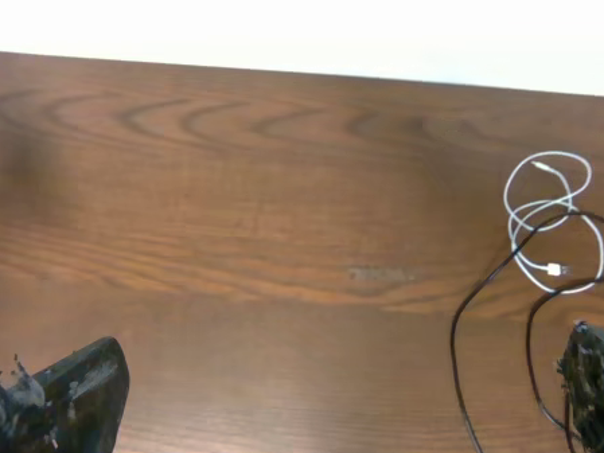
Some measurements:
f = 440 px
Seen from the camera, which is farther off, the spot at (510, 442) or the spot at (102, 258)?
Answer:
The spot at (102, 258).
I need to know if the spot at (36, 282) is closer than 42 centimetres to the camera.
Answer:
No.
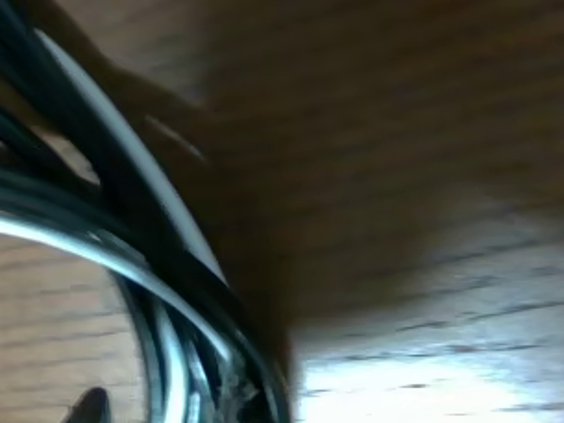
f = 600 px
Seen from the camera, which is farther off, the spot at (453, 228) or the spot at (135, 420)?
Answer:
The spot at (135, 420).
I need to know if the spot at (483, 252) is closer than 21 centimetres to the camera.
Answer:
Yes.
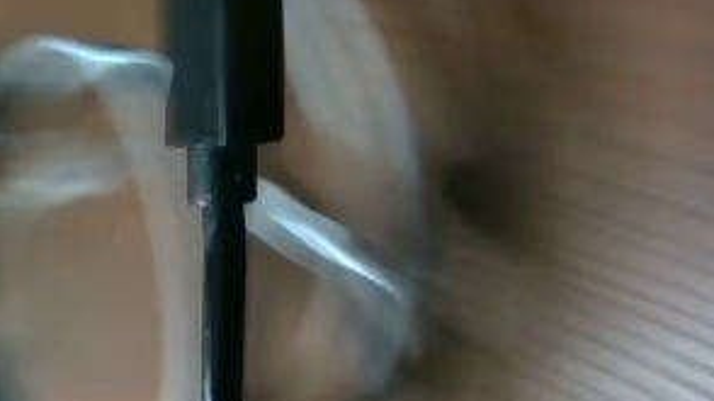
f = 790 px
Seen from the camera, which is farther off, the spot at (324, 37) or the spot at (479, 195)?
Answer:
The spot at (324, 37).
I need to know if the spot at (613, 324) is closer than 10 centimetres to the camera.
Answer:
No.
